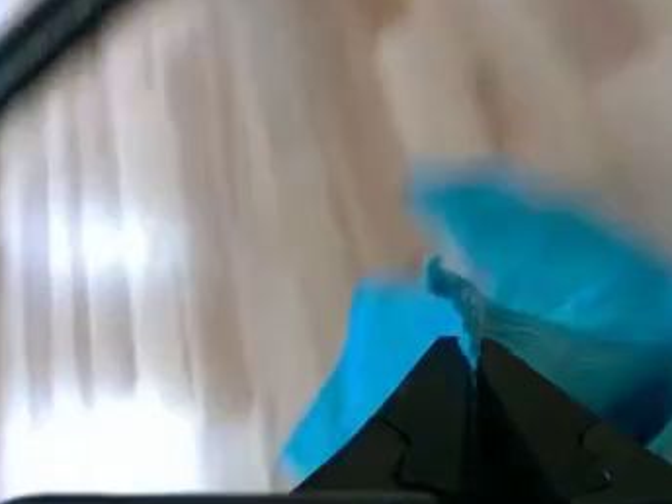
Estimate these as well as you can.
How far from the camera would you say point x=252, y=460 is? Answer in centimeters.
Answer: About 34.5 cm.
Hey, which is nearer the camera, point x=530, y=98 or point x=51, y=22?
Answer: Point x=530, y=98.
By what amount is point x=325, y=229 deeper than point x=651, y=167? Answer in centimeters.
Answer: About 10.3 cm.
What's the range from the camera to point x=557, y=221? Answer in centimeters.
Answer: About 27.2 cm.
